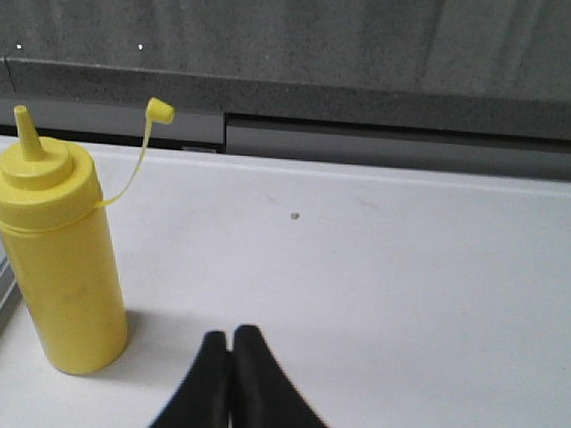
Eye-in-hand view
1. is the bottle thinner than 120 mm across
yes
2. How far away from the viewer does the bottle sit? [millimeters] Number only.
284
